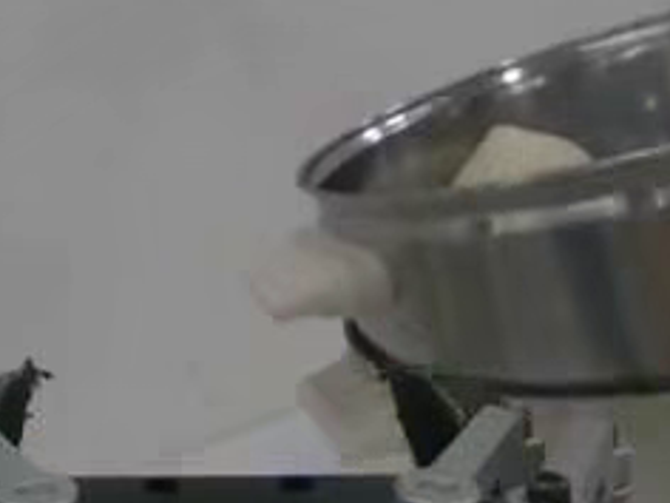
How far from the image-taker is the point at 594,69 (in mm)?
509

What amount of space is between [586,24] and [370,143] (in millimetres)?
314

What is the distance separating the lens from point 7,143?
0.598 metres

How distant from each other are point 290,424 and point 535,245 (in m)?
0.410

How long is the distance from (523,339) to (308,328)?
387 mm

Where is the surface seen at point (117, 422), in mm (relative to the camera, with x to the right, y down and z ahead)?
(-156, 122, 664)

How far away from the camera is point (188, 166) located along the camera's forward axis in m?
0.640

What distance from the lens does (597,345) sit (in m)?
0.300

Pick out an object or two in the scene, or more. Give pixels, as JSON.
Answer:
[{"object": "bun", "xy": [515, 157]}]

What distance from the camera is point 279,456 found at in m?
0.639

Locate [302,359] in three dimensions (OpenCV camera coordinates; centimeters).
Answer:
(-2.6, 7.7, 69.4)

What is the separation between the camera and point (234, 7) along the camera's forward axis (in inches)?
24.65

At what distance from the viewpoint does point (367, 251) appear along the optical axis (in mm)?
345

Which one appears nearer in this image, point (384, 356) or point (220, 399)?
point (384, 356)

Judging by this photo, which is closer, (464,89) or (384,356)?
(384,356)

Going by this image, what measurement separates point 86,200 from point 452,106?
26.4cm

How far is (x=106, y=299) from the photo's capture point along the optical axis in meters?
0.642

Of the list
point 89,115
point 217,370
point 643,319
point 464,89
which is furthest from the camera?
point 217,370
